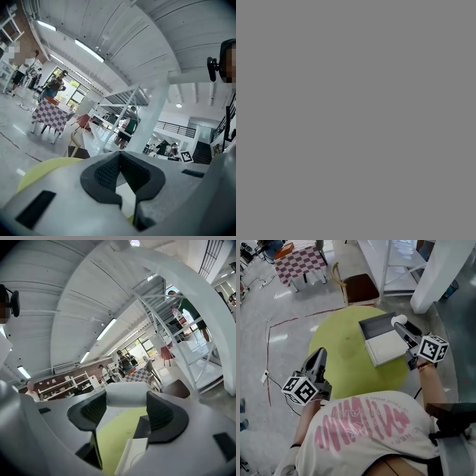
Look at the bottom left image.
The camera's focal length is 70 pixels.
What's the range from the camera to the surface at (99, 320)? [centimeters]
218.5 cm
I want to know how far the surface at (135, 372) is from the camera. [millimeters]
1646 mm
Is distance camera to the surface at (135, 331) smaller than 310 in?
yes
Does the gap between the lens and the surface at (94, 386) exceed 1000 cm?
no
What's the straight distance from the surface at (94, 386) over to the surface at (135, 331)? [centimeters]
496.4 cm
